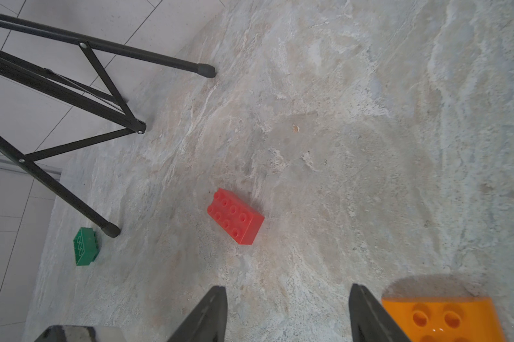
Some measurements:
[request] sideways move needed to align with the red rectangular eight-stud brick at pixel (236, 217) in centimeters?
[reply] 5.4 cm to the left
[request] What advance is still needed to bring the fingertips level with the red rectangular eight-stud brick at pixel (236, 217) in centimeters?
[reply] about 12.1 cm
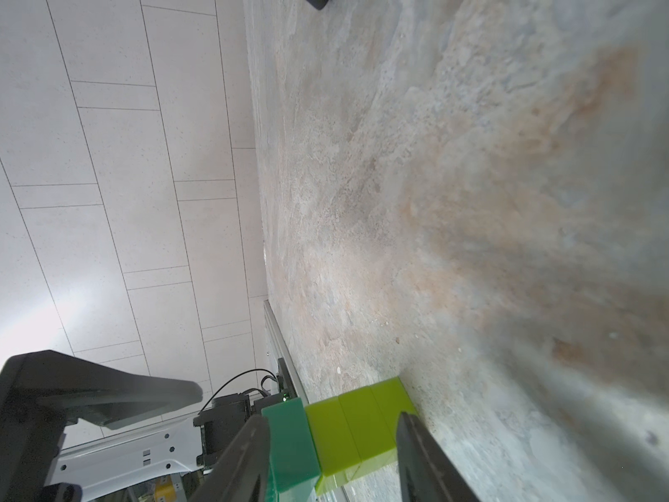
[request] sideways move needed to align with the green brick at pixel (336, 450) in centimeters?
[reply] 0.2 cm to the right
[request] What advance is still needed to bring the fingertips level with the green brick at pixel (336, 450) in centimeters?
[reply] about 2.2 cm
